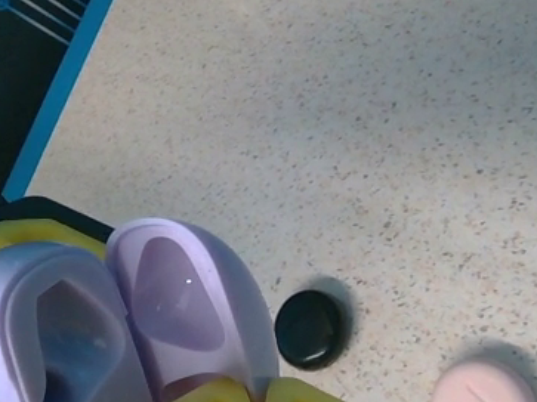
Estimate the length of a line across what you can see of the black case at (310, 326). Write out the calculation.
Physical size ≈ 4.7 cm
Edges: (310, 290), (310, 370)
Apparent size = 370 - 290 = 80 px
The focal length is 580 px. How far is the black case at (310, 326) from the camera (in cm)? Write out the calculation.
Distance = focal length × physical size / apparent size = 580 × 4.7 / 80 = 34.1 cm
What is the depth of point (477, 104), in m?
0.35
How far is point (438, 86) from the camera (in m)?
0.37
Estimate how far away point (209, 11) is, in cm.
56.2
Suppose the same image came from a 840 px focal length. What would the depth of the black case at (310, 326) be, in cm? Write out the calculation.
Distance = focal length × physical size / apparent size = 840 × 4.7 / 80 = 49.4 cm
